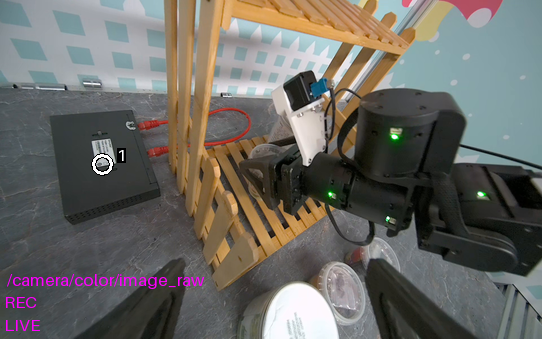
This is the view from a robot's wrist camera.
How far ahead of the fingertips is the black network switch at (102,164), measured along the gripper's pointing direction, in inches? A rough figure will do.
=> 7
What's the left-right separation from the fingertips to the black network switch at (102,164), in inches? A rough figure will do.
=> 9 to the left
